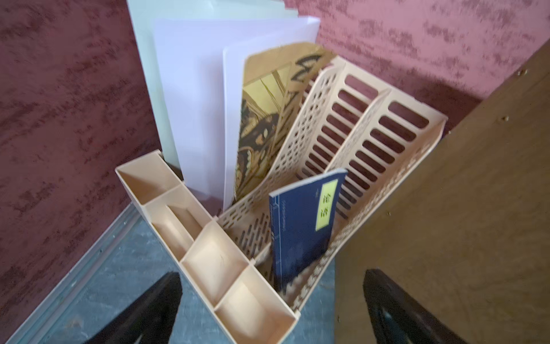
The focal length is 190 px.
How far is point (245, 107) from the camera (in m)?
0.21
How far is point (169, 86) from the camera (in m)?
0.21
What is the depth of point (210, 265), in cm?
30.4
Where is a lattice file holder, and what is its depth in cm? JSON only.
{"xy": [339, 130], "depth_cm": 37.2}
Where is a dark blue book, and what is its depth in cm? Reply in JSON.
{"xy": [302, 203], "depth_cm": 28.2}
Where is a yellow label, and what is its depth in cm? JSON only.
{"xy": [329, 187], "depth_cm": 29.8}
